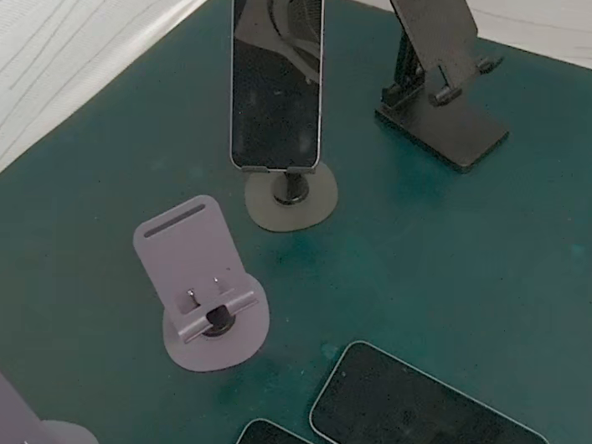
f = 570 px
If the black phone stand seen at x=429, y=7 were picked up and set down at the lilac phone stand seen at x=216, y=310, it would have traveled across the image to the left.
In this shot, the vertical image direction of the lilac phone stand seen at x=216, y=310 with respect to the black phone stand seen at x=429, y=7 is down.
